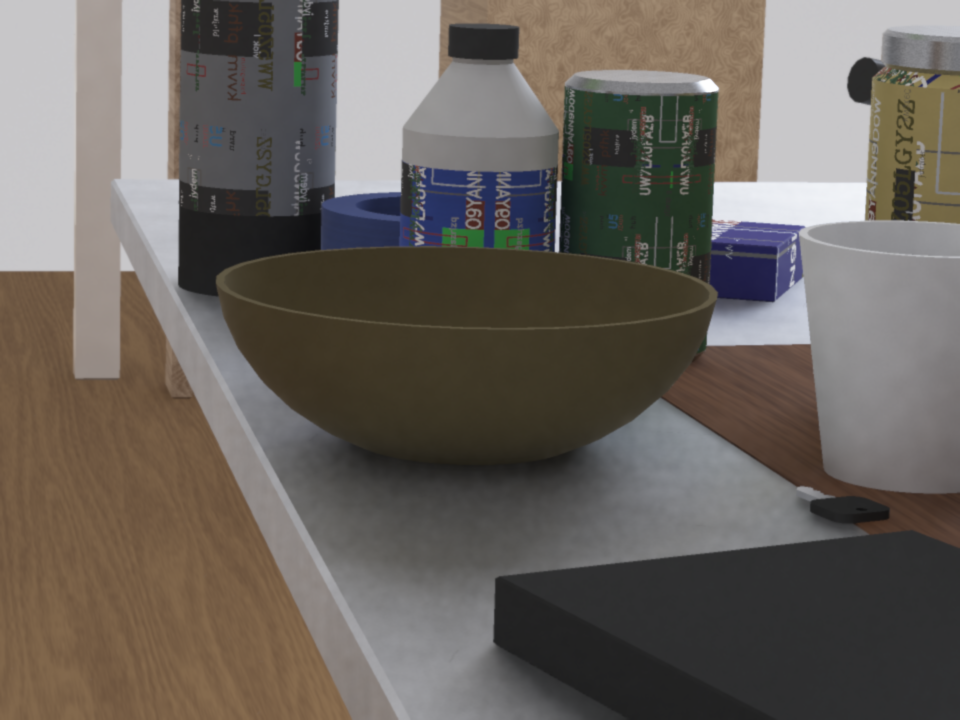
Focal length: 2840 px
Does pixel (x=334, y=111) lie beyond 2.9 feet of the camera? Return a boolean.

True

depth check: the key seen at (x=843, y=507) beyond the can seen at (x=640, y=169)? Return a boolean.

False

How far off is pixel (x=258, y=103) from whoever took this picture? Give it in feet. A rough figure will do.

4 feet

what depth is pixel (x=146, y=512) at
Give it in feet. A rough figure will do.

12 feet

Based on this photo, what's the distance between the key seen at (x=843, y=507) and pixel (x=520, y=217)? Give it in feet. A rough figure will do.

1 foot

